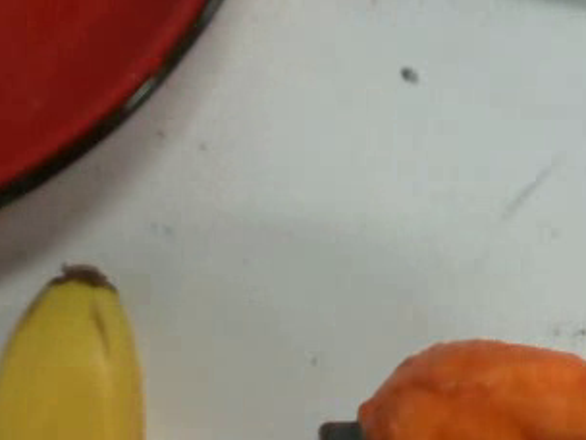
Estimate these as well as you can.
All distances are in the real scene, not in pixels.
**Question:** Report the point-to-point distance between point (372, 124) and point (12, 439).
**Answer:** 11.5 cm

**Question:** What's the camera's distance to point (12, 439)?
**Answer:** 25.5 cm

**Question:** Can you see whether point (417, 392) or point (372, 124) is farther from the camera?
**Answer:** Point (372, 124)

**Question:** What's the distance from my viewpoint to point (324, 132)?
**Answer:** 29.3 cm

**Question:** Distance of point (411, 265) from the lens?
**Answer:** 28.6 cm

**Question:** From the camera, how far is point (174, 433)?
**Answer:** 28.4 cm

